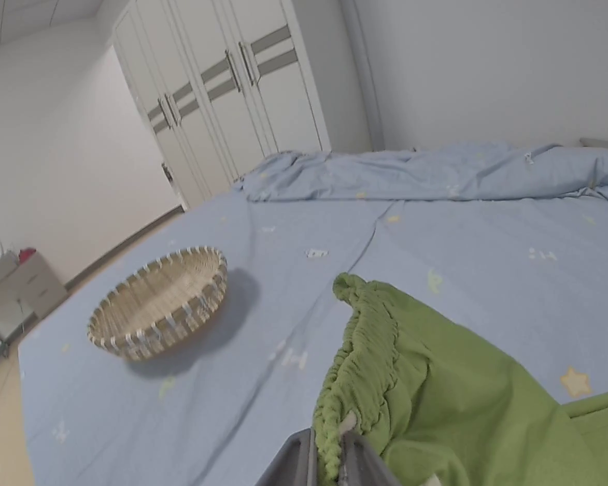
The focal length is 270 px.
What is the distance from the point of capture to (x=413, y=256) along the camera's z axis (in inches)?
16.95

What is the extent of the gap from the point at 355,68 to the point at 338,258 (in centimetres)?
146.0

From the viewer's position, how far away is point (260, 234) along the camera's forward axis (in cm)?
69.2

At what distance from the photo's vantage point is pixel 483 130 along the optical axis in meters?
1.261

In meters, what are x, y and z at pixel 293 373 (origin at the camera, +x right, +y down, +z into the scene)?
(-0.014, 0.151, 0.291)

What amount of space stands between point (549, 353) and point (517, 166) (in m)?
0.512

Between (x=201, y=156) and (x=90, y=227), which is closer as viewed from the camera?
(x=201, y=156)

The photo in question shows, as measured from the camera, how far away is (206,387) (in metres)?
0.303

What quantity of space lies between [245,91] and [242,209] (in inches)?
32.90

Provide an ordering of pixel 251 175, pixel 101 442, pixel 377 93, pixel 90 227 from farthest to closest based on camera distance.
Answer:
pixel 90 227
pixel 377 93
pixel 251 175
pixel 101 442

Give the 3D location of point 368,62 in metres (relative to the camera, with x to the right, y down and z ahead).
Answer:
(0.352, -1.056, 1.429)

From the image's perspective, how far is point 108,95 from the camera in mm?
2756

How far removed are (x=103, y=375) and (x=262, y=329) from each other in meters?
0.321

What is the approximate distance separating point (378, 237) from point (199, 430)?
44.1 cm

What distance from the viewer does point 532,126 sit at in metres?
1.085

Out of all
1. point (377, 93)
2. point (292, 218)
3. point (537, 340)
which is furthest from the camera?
point (377, 93)

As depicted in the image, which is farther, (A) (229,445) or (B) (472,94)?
(B) (472,94)

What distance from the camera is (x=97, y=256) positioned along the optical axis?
114.14 inches

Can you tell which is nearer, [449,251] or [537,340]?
[537,340]

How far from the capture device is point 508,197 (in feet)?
1.720

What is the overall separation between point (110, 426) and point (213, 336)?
21.0cm

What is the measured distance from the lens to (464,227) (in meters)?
0.465

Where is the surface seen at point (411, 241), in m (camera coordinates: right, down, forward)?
(0.196, -0.008, 0.474)
